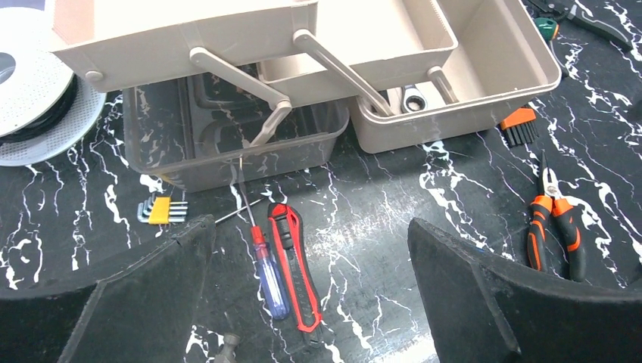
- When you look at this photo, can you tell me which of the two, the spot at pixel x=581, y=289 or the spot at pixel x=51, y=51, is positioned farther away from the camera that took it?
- the spot at pixel x=51, y=51
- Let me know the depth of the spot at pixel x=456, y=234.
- 386 mm
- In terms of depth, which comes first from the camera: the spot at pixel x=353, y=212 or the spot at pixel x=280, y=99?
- the spot at pixel x=280, y=99
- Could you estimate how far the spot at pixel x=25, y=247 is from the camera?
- 380 mm
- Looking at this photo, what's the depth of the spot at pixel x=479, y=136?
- 432 mm
